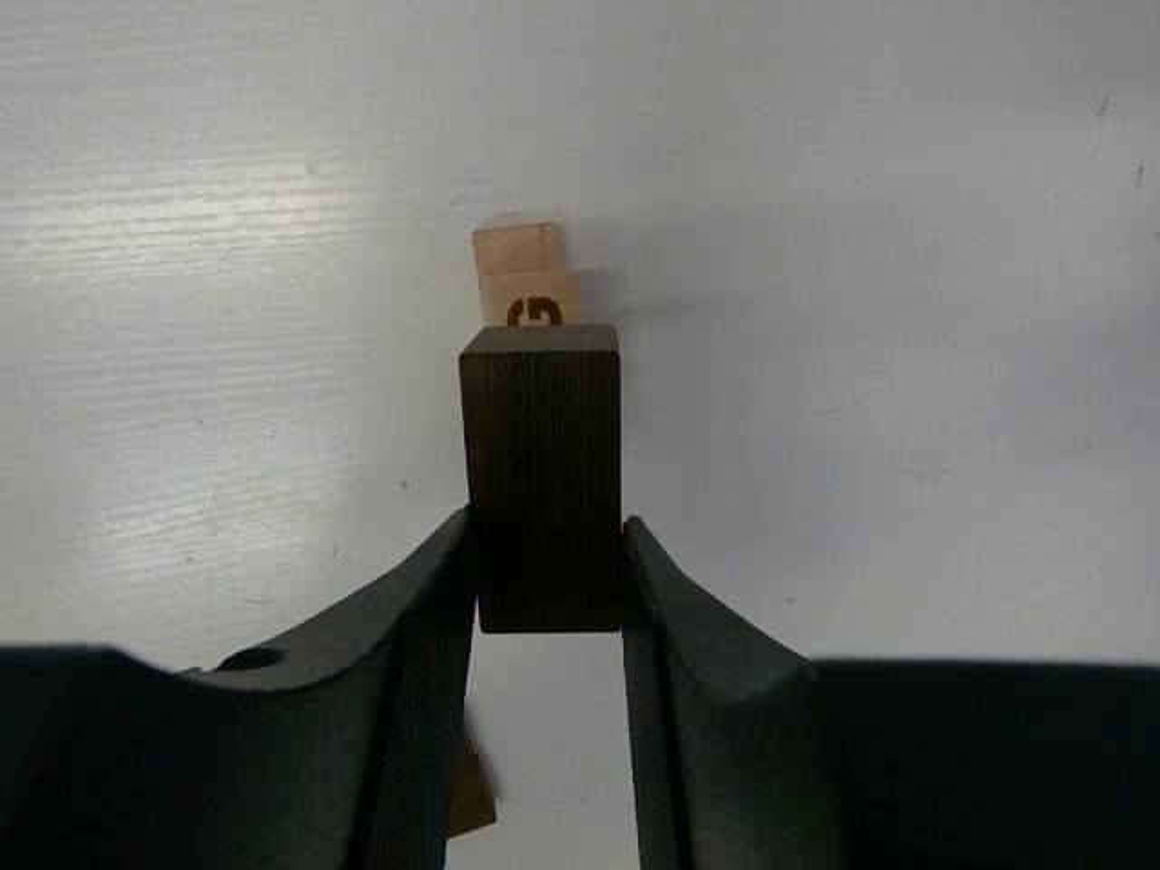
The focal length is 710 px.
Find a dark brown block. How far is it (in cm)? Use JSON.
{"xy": [541, 388], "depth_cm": 12.8}
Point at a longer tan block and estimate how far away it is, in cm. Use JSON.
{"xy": [530, 298], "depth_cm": 23.0}
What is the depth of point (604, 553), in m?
0.138
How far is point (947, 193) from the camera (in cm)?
28.9
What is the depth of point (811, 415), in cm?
30.5
